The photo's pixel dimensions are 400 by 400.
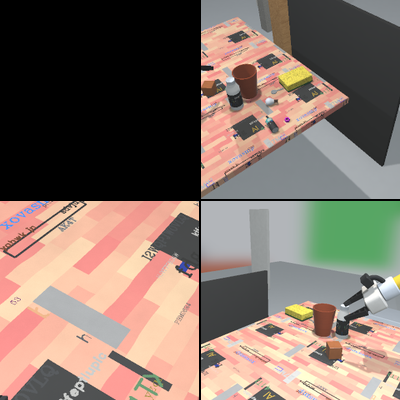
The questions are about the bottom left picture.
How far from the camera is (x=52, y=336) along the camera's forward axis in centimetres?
28.9

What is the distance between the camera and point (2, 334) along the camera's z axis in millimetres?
287

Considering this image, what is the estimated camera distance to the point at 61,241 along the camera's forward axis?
36.9 cm

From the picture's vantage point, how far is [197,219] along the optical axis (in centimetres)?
42.0

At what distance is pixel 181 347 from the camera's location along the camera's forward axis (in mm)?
290

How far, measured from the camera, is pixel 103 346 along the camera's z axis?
0.28 meters

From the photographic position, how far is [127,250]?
370mm

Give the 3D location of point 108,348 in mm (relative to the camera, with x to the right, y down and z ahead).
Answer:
(8, 40, 285)

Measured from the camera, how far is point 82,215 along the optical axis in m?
0.40

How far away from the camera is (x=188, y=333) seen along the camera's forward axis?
0.30 metres
